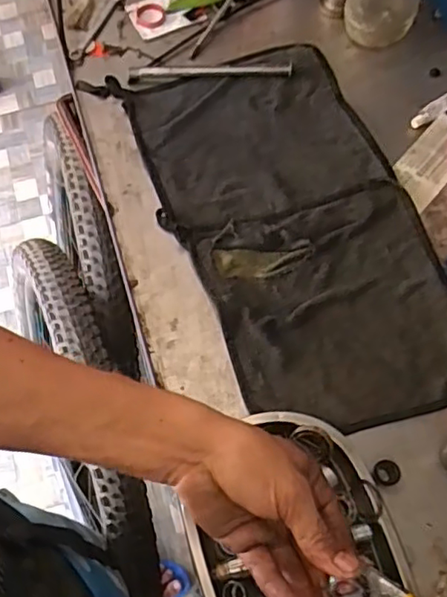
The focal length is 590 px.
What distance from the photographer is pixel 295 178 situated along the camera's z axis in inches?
24.67

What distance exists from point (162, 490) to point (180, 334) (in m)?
0.843

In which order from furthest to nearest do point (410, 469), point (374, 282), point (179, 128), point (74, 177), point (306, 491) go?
point (74, 177) > point (179, 128) > point (374, 282) > point (410, 469) > point (306, 491)

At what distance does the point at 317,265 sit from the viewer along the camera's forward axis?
58.4cm

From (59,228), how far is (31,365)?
0.976 m

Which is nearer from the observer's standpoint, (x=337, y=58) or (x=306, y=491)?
(x=306, y=491)

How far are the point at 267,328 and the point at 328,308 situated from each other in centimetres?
6.1

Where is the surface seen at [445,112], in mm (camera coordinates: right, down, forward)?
(223, -185, 650)

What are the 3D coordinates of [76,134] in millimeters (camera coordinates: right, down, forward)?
(-184, -202, 744)

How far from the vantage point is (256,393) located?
0.521 m

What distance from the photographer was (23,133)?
5.582 feet

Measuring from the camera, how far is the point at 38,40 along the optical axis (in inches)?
74.25

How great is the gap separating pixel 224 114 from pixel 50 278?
32.5 centimetres

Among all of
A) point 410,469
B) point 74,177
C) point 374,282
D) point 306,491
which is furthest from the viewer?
point 74,177

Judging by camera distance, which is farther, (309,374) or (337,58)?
(337,58)

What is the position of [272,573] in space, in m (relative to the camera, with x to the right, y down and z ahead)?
(0.032, 0.174, 0.357)

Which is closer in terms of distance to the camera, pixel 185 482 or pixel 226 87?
pixel 185 482

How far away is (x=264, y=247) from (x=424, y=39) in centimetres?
31.0

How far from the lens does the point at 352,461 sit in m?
0.478

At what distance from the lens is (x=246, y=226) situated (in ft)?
1.949

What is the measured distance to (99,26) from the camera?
713 millimetres

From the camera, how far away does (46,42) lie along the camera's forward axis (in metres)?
1.870

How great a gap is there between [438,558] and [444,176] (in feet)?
1.196
